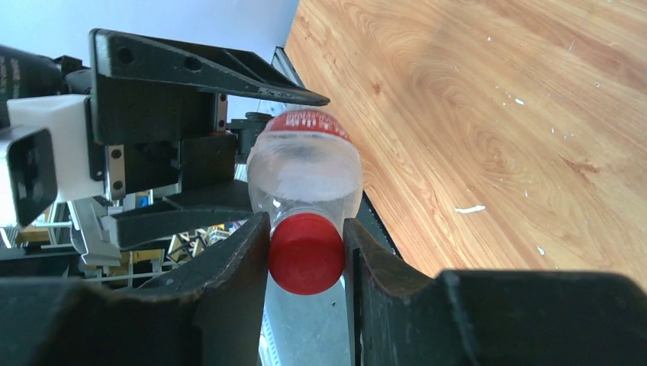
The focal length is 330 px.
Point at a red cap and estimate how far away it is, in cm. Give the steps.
Pixel: (305, 265)
Endpoints: (306, 212), (306, 295)
Size in the image = 295 − 212 = 83 px
Actual size ≈ 3.4 cm
Distance from the camera = focal length × actual size / size in the image = 330 × 3.4 / 83 = 13.5 cm
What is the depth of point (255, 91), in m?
0.19
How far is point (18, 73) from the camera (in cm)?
19.5
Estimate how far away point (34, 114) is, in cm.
15.6
